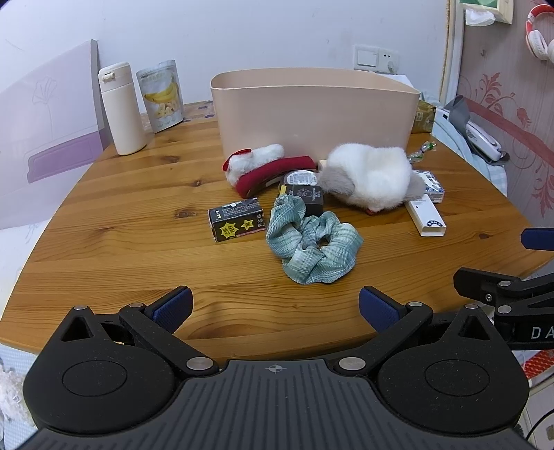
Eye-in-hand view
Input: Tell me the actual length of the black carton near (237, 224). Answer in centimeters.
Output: About 5.1cm
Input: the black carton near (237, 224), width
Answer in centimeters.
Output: About 3.3cm
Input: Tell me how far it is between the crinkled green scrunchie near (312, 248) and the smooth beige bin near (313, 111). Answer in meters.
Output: About 0.168m
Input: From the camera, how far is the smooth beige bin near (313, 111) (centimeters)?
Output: About 27.5cm
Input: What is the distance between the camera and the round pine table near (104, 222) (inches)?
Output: About 10.8in
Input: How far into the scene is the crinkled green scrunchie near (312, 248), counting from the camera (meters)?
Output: About 0.200m
